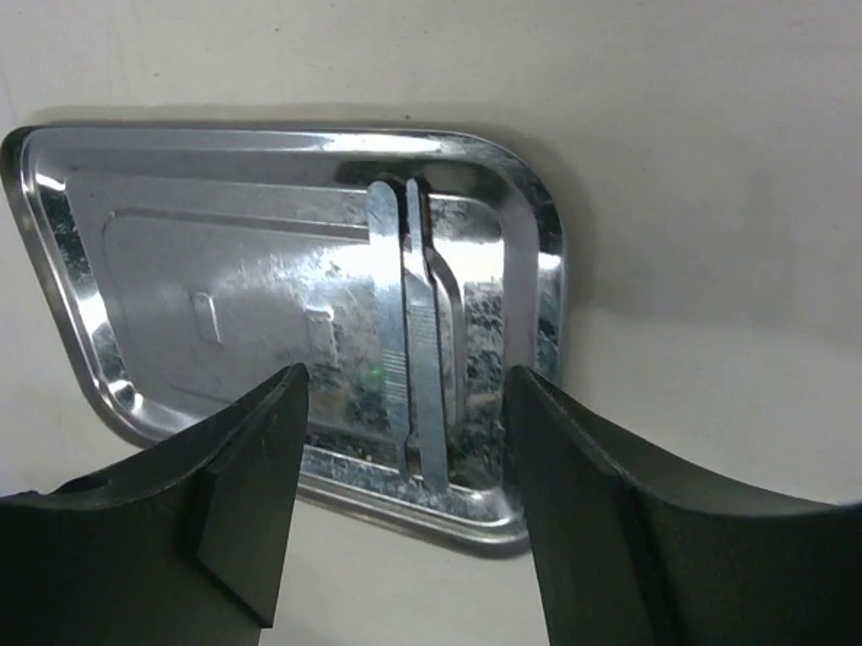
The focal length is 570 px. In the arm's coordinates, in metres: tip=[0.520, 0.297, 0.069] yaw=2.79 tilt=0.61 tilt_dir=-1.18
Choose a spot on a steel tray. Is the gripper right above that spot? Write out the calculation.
Steel tray: pixel (205, 257)
Going straight down, the gripper lands at: (463, 316)
Gap right in the picture ≈ -0.106 m
Gap up in the picture ≈ 0.005 m
Picture right, in the arm's axes = (cos(yaw), sin(yaw)) = (cos(2.79), sin(2.79)) = (-0.939, 0.344)
Picture up, in the arm's axes = (-sin(yaw), cos(yaw)) = (-0.344, -0.939)
Move = gap right * picture right + gap up * picture up = -0.106 * (-0.939, 0.344) + 0.005 * (-0.344, -0.939) = (0.098, -0.041) m
Goal = tip + move = (0.520, 0.297) + (0.098, -0.041) = (0.618, 0.256) m
Distance to move = sqrt(0.098^2 + (-0.041)^2) = 0.106 m
Lined up (within 0.02 m)? 0.106 >= 0.02, so no
